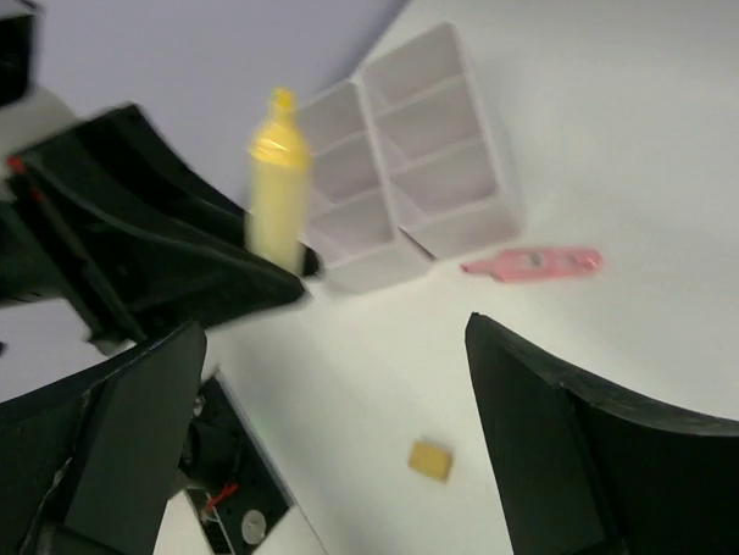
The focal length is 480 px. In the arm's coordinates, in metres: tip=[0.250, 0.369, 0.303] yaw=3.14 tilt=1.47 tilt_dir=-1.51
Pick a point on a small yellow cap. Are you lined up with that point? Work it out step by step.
Small yellow cap: pixel (279, 143)
Going straight down, the gripper lands at: (560, 466)
Gap right in the picture ≈ -0.008 m
Gap up in the picture ≈ 0.067 m
Picture right, in the arm's axes = (cos(yaw), sin(yaw)) = (cos(3.14), sin(3.14)) = (-1.000, 0.002)
Picture up, in the arm's axes = (-sin(yaw), cos(yaw)) = (-0.002, -1.000)
Move = gap right · picture right + gap up · picture up = -0.008 · (-1.000, 0.002) + 0.067 · (-0.002, -1.000) = (0.008, -0.067) m
Target = tip + move = (0.250, 0.369) + (0.008, -0.067) = (0.258, 0.302) m
Distance to move = √(0.008² + (-0.067)²) = 0.067 m
Lined up (within 0.02 m)? 0.067 ≥ 0.02, so no
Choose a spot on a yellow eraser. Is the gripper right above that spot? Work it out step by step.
Yellow eraser: pixel (428, 460)
Going straight down, the gripper lands at: (560, 466)
Gap right in the picture ≈ -0.098 m
Gap up in the picture ≈ 0.015 m
Picture right, in the arm's axes = (cos(yaw), sin(yaw)) = (cos(3.14), sin(3.14)) = (-1.000, 0.002)
Picture up, in the arm's axes = (-sin(yaw), cos(yaw)) = (-0.002, -1.000)
Move = gap right · picture right + gap up · picture up = -0.098 · (-1.000, 0.002) + 0.015 · (-0.002, -1.000) = (0.098, -0.015) m
Target = tip + move = (0.250, 0.369) + (0.098, -0.015) = (0.348, 0.354) m
Distance to move = √(0.098² + (-0.015)²) = 0.099 m
Lined up (within 0.02 m)? 0.099 ≥ 0.02, so no
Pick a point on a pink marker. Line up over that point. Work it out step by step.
Pink marker: pixel (515, 265)
Going straight down, the gripper lands at: (560, 466)
Gap right in the picture ≈ 0.006 m (measured in the arm's xy plane; from this camera angle, the point appears left of the landing spot)
Gap up in the picture ≈ 0.157 m
Picture right, in the arm's axes = (cos(yaw), sin(yaw)) = (cos(3.14), sin(3.14)) = (-1.000, 0.002)
Picture up, in the arm's axes = (-sin(yaw), cos(yaw)) = (-0.002, -1.000)
Move = gap right · picture right + gap up · picture up = 0.006 · (-1.000, 0.002) + 0.157 · (-0.002, -1.000) = (-0.006, -0.157) m
Target = tip + move = (0.250, 0.369) + (-0.006, -0.157) = (0.244, 0.212) m
Distance to move = √((-0.006)² + (-0.157)²) = 0.157 m
Lined up before the move (within 0.02 m)? 0.157 ≥ 0.02, so no
